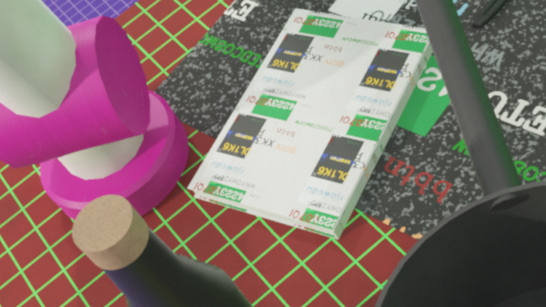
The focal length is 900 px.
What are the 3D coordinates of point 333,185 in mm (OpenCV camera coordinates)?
(44, 23, 651)

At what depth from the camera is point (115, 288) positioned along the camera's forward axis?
0.680 m

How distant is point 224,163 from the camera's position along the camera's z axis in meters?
0.698

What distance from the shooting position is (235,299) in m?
0.472

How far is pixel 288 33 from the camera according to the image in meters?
0.758

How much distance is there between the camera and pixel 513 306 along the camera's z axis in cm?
56.2

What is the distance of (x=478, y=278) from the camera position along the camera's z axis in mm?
536

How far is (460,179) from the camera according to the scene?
63.4 cm

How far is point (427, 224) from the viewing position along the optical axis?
62.2 cm

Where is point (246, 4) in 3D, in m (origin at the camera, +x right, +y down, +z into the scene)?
(-0.024, -0.135, 0.817)

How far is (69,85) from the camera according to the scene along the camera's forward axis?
62.5 centimetres

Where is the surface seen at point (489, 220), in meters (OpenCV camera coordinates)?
(0.121, 0.037, 0.498)
